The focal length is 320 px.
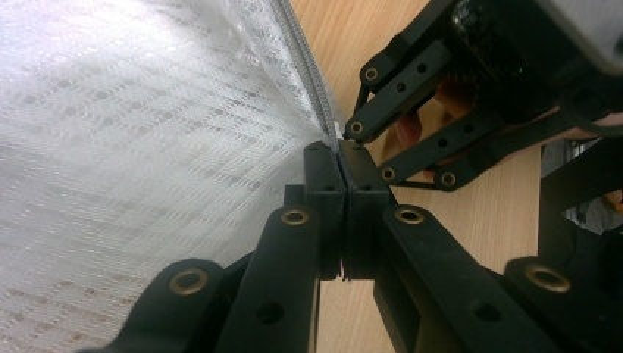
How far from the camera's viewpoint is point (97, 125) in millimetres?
146

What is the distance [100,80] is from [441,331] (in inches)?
6.97

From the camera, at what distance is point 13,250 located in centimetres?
11.7

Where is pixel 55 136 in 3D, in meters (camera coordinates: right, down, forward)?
(-0.112, -0.018, 0.138)

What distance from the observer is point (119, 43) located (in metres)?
0.163

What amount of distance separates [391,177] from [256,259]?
8.9cm

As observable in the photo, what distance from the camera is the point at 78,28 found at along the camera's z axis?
0.160 meters

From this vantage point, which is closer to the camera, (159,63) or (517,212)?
(159,63)

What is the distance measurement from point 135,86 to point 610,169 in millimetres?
479

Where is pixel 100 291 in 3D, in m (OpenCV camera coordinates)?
(-0.080, 0.043, 0.119)

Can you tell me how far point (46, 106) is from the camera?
141 mm

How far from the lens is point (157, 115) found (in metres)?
0.160

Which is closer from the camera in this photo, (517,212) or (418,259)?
(418,259)

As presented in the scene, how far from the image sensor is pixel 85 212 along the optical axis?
5.20 inches

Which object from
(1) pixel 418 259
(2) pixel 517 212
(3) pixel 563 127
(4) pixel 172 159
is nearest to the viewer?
(1) pixel 418 259

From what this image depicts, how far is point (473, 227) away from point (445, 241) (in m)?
0.155

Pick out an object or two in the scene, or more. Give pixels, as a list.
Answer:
- mesh [147,147]

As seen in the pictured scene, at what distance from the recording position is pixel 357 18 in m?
0.244
